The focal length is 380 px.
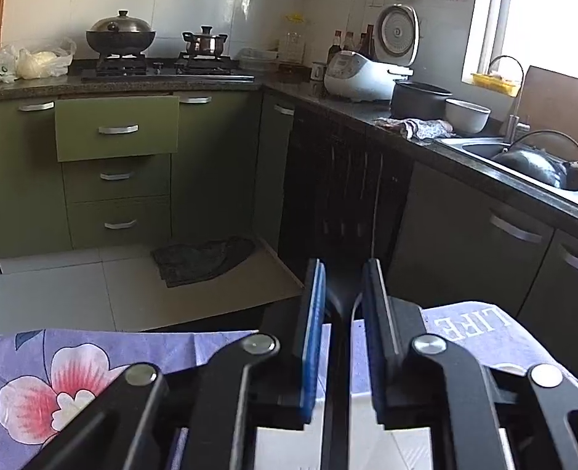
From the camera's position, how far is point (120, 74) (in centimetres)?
134.6

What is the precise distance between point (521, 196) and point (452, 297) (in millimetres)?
322

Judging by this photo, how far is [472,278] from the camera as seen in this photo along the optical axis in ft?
2.625

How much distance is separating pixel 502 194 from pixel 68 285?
63.14 inches

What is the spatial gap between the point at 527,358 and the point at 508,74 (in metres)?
1.274

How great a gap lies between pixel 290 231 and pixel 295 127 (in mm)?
421

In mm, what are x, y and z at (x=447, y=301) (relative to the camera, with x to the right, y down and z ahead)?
(390, 176, 881)

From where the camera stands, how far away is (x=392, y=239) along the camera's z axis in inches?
40.28

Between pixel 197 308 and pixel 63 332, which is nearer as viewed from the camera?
pixel 63 332

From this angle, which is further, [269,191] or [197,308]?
[269,191]

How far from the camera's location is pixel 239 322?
1415 millimetres

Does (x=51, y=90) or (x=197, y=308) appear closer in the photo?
(x=51, y=90)

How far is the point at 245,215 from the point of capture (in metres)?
1.835

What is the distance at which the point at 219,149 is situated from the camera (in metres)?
1.580

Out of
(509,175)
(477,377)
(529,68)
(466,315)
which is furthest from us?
(529,68)

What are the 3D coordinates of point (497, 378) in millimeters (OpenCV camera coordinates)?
(45, 34, 71)

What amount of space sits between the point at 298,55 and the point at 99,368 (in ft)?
6.837

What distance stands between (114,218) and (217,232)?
511mm

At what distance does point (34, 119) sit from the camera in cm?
112.5

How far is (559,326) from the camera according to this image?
608 mm

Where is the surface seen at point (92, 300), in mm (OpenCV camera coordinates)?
(-803, 288, 1380)

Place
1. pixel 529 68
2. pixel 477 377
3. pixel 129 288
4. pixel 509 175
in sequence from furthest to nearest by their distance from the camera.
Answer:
pixel 129 288, pixel 529 68, pixel 509 175, pixel 477 377

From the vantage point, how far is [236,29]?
187.0 cm
